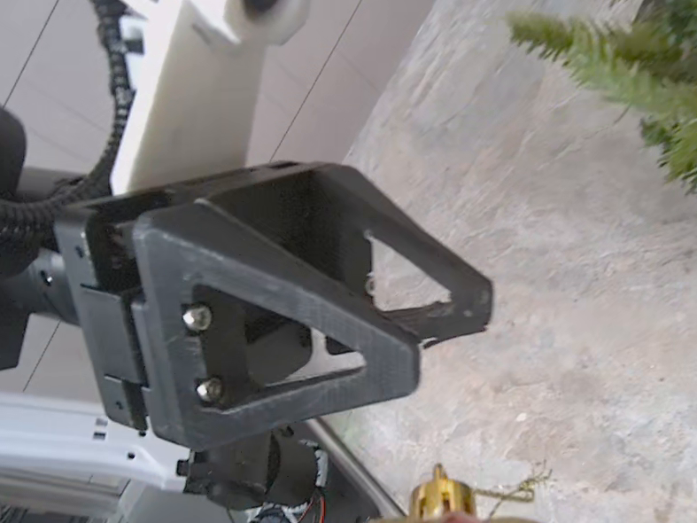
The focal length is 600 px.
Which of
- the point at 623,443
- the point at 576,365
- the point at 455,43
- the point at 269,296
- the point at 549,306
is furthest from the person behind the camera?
the point at 455,43

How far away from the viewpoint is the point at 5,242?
0.23m

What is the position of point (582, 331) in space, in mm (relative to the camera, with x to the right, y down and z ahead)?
(196, 54, 471)

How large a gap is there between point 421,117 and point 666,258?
36.5 cm

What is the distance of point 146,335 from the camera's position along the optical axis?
0.615 feet

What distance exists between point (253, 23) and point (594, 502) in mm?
375

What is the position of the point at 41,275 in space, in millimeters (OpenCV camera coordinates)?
(-109, 8, 244)

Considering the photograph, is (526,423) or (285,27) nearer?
(285,27)

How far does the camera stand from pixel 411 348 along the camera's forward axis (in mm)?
163

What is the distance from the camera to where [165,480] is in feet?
1.68

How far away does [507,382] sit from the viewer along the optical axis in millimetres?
501

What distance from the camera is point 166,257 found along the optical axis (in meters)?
0.18

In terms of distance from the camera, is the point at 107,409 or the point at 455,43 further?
the point at 455,43

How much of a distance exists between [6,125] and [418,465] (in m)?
0.40

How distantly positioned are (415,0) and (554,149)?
35.1 cm

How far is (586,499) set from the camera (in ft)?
1.34

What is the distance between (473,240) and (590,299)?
0.15 m

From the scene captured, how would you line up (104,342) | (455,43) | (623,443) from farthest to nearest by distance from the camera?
(455,43) > (623,443) > (104,342)

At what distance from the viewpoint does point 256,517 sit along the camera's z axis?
0.60 meters

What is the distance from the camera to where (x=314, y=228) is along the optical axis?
230 millimetres

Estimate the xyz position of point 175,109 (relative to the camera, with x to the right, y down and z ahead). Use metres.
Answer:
(-0.049, -0.040, 0.203)

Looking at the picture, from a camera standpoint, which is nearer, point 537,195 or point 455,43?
point 537,195

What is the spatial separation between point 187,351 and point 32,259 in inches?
3.55
